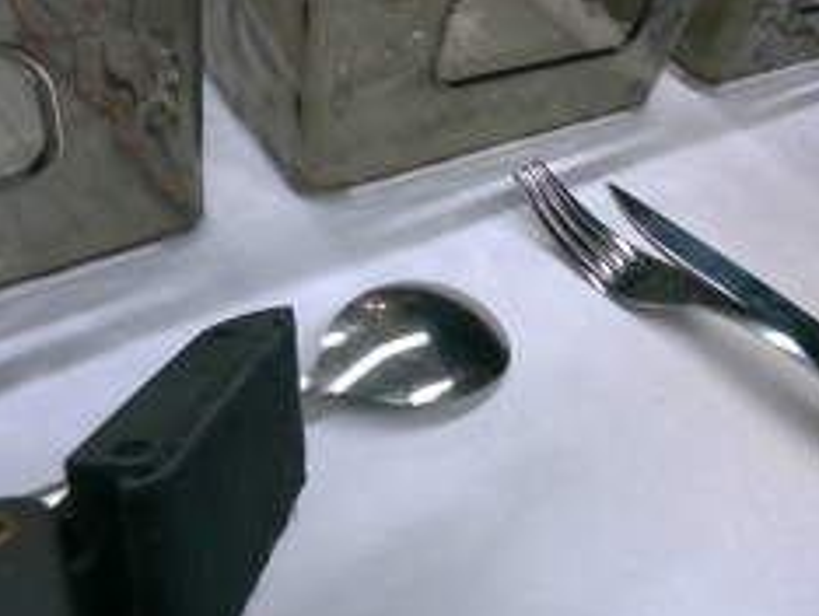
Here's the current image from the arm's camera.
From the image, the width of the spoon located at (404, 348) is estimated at 5 cm.
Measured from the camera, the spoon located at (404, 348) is 18 cm away.
